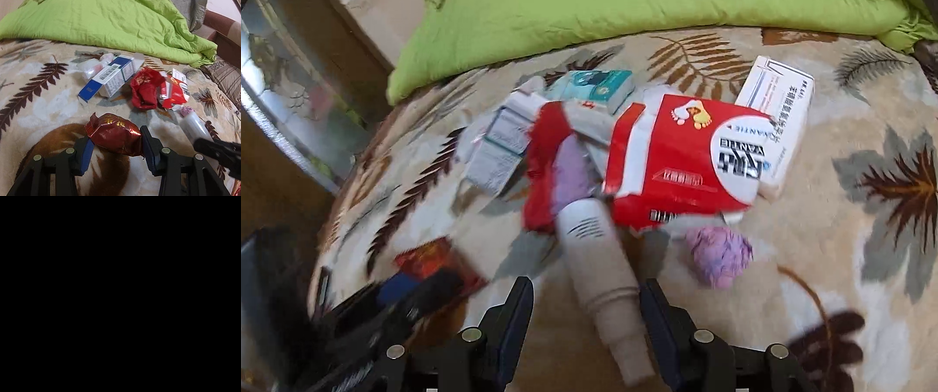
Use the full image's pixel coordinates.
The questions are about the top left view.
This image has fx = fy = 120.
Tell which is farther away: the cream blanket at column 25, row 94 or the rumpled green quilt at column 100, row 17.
rumpled green quilt
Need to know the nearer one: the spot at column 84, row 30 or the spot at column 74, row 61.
spot at column 74, row 61
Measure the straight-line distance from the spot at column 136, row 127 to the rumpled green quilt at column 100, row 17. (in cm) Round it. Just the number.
45
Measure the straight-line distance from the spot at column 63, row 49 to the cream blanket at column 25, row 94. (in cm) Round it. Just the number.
22
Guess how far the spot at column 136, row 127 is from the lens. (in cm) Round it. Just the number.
12
